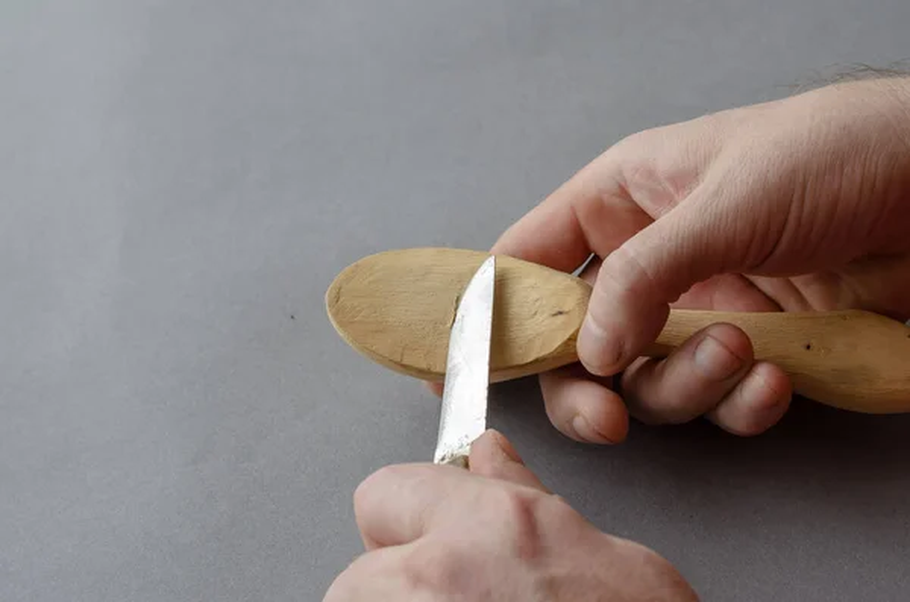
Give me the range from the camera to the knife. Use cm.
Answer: ~46 cm.
